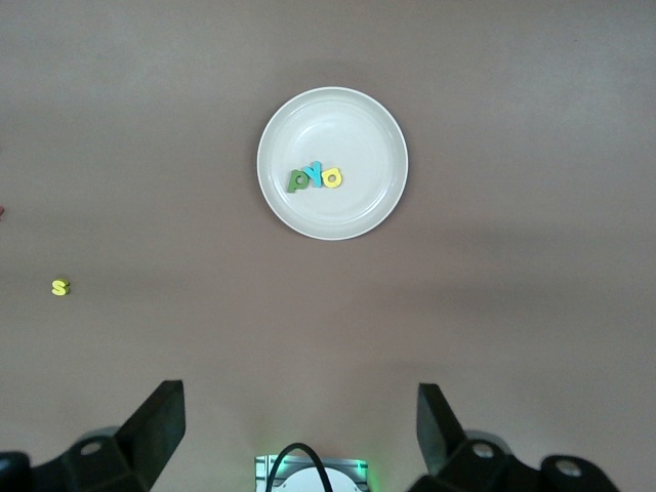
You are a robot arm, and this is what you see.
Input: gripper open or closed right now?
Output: open, jaws apart
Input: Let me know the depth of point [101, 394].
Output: 25.8 inches
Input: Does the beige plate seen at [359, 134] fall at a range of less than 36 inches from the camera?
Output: yes
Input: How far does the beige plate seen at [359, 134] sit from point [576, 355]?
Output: 19.1 inches
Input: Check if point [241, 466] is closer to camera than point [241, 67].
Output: no
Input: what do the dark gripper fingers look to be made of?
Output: hard black plastic, by the look
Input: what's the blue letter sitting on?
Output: It's on the round white plate, between the green and yellow letters.
